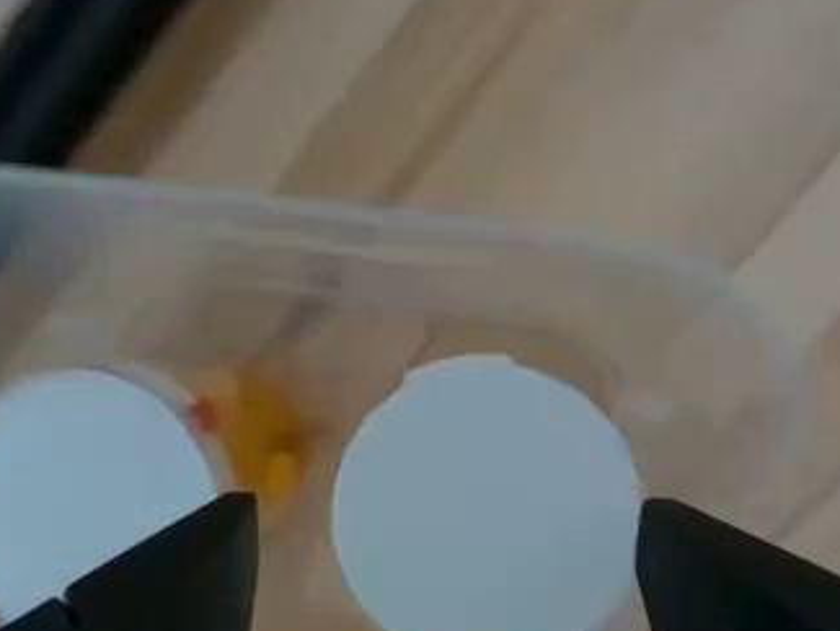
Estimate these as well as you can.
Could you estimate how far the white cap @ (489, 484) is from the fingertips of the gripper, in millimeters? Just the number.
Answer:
10
